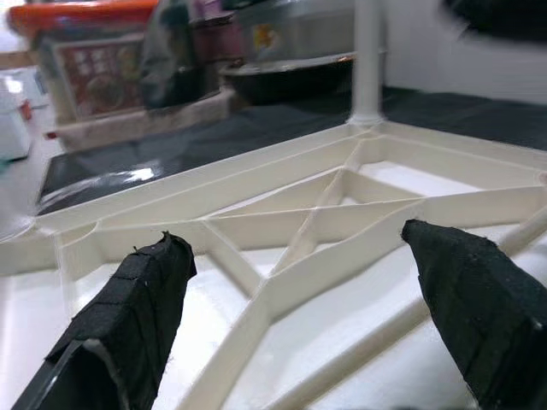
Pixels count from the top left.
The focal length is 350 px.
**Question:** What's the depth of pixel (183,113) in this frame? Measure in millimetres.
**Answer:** Along the camera's viewing axis, pixel (183,113) is 1059 millimetres out.

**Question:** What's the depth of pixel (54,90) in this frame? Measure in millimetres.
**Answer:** Along the camera's viewing axis, pixel (54,90) is 960 millimetres out.

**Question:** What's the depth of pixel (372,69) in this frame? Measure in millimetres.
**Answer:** Along the camera's viewing axis, pixel (372,69) is 511 millimetres out.

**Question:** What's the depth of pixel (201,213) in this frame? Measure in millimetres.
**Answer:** Along the camera's viewing axis, pixel (201,213) is 367 millimetres out.

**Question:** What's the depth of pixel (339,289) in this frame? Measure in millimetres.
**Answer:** Along the camera's viewing axis, pixel (339,289) is 239 millimetres out.

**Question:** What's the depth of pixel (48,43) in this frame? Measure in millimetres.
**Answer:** Along the camera's viewing axis, pixel (48,43) is 906 millimetres out.

